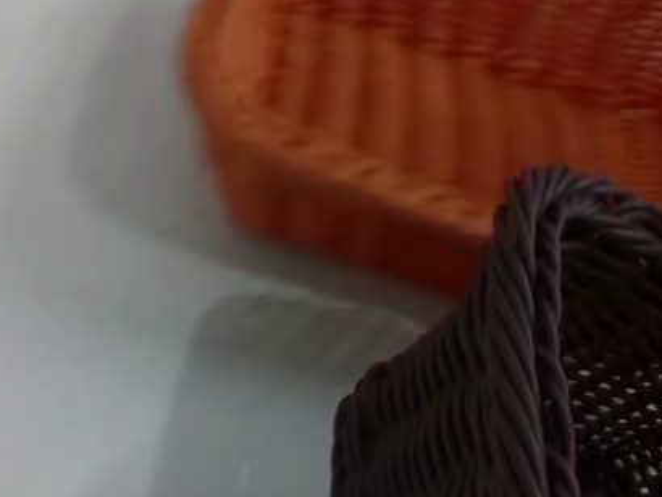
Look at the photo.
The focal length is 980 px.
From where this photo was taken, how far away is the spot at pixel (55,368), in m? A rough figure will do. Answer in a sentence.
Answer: Along the camera's viewing axis, the spot at pixel (55,368) is 0.35m out.
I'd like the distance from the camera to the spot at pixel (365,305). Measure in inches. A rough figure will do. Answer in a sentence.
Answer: The camera is separated from the spot at pixel (365,305) by 16in.
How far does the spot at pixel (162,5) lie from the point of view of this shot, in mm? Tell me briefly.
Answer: The spot at pixel (162,5) sits 479mm from the camera.
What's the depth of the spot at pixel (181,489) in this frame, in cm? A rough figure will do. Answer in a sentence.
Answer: Looking through the camera, the spot at pixel (181,489) is about 34cm away.
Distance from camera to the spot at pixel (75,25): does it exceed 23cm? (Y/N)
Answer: Y
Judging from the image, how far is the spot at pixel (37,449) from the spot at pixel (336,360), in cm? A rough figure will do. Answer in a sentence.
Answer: The actual distance between the spot at pixel (37,449) and the spot at pixel (336,360) is close to 12cm.
